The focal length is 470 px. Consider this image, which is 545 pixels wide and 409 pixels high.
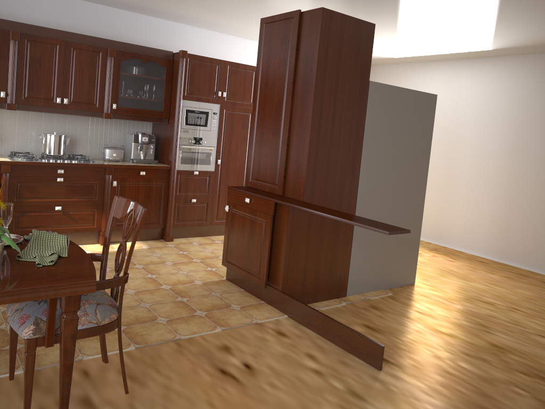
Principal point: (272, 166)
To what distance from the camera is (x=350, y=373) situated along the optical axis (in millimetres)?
2613

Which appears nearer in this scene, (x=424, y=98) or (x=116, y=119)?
(x=424, y=98)

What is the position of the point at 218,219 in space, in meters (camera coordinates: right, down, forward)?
(-0.63, 0.62, 5.50)

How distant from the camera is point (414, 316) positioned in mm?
3563

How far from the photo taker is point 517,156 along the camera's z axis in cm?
551

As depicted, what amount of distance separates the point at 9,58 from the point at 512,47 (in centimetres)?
506

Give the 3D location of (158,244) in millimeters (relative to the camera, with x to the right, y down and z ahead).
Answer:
(-1183, 810, 4899)

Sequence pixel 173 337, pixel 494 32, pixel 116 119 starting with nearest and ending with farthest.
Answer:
1. pixel 173 337
2. pixel 494 32
3. pixel 116 119

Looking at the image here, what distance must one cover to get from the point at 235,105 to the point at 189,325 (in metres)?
2.99

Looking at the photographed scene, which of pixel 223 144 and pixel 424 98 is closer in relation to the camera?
pixel 424 98

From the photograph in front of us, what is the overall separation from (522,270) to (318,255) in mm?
3049

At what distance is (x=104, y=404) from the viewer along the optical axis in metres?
2.12

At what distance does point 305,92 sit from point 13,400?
2.51 m

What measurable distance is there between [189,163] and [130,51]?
1318mm

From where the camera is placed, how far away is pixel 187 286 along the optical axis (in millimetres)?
3731

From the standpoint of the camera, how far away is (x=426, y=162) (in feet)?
14.0

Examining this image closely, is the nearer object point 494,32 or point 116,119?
point 494,32

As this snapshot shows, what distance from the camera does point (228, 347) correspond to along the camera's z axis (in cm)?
278

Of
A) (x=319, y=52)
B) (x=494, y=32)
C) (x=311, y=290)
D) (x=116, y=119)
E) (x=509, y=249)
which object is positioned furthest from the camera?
(x=509, y=249)

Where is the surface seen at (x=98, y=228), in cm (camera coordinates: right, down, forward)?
(-172, 61, 467)

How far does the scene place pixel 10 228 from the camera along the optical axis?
4.20 m

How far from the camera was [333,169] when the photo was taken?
3.58 m

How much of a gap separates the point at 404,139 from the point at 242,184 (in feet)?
7.31
